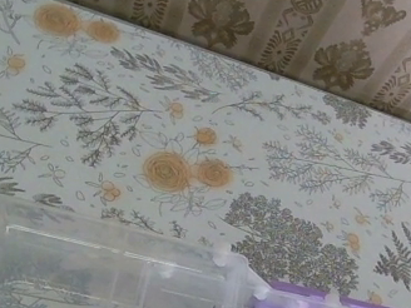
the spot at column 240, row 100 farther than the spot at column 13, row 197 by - 0.124m
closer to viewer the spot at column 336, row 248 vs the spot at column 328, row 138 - the spot at column 336, row 248
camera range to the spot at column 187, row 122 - 0.457m
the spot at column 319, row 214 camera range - 0.441m
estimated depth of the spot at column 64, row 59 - 0.458m
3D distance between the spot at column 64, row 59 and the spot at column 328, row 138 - 0.263m
